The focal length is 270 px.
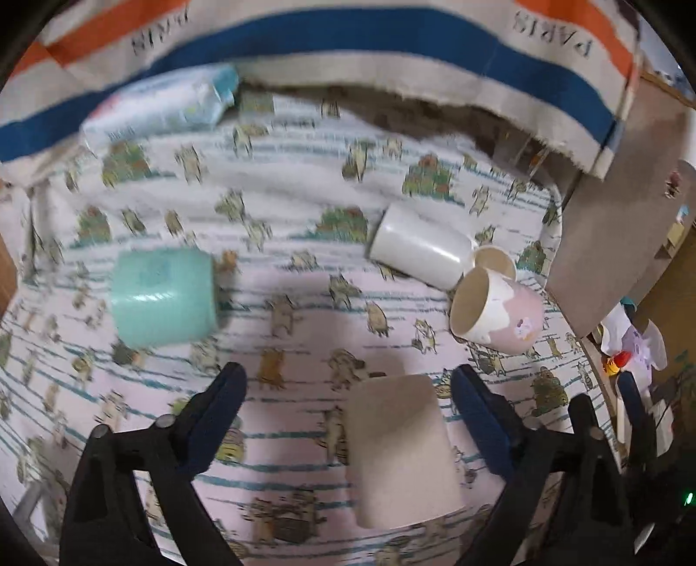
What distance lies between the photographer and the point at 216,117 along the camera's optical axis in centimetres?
22.9

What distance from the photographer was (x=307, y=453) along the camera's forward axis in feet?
0.611

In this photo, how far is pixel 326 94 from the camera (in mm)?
334

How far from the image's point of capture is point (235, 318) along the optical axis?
0.849ft

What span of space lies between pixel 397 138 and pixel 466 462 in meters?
0.365

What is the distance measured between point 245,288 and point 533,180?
0.479m

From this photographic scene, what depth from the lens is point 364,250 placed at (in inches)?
14.55

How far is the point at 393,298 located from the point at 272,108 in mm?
305

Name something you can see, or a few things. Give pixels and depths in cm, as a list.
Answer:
- white cup (418,250): 30.4 cm
- mint green cup (163,298): 17.2 cm
- beige cup (403,451): 14.2 cm
- pink-and-white cup (496,311): 23.6 cm
- cat-print cloth (296,331): 26.4 cm

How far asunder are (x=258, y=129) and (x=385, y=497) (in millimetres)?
344

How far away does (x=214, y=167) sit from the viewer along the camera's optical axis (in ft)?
0.857

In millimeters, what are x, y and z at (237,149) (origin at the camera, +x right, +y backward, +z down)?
(-122, -250, -158)

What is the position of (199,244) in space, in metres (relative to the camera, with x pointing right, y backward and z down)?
(-0.200, -0.320, -0.064)

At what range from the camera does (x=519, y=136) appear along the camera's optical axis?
0.281 meters

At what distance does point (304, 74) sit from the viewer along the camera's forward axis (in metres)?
0.250

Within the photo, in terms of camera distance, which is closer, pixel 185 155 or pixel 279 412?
pixel 279 412

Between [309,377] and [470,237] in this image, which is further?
[470,237]

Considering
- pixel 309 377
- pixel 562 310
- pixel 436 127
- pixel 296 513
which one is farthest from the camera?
pixel 562 310
